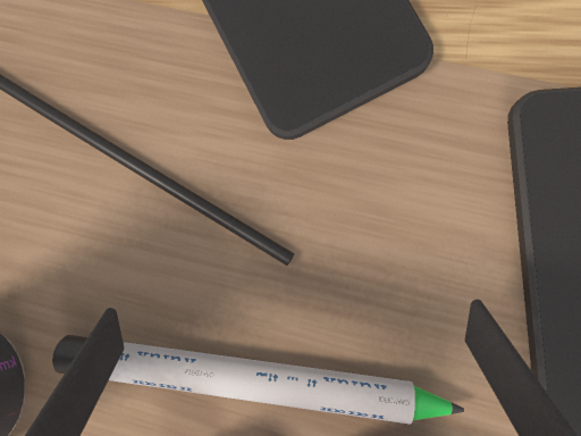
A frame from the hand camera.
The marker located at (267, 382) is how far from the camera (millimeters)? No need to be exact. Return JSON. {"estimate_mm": 152}
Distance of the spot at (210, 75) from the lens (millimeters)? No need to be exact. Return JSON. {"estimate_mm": 180}
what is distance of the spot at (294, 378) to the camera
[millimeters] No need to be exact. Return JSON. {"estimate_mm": 153}
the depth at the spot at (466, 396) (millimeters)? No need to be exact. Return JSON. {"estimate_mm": 160}
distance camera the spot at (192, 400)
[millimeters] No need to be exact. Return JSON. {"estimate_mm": 167}
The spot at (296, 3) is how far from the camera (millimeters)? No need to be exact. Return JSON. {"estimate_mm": 172}
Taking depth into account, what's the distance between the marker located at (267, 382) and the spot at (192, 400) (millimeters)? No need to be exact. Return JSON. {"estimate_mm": 35}
